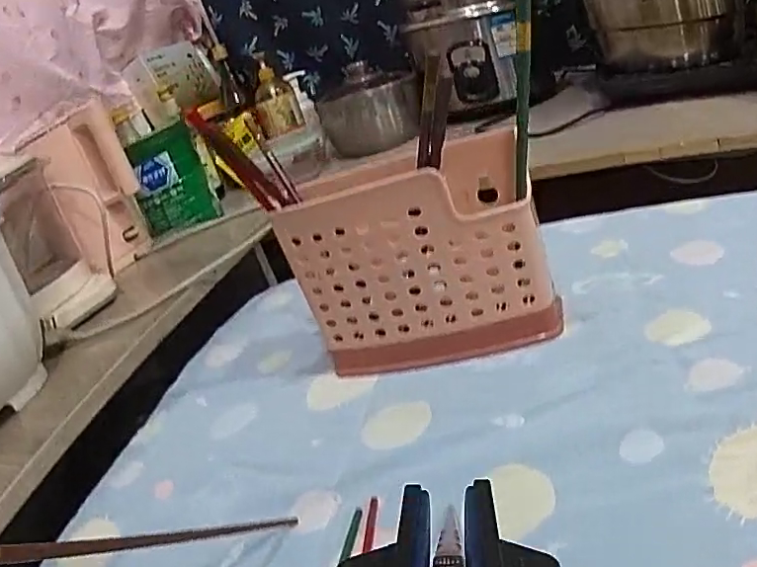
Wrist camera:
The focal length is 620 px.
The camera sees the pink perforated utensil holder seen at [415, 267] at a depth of 16 inches.
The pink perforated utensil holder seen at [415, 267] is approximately 7 inches in width.
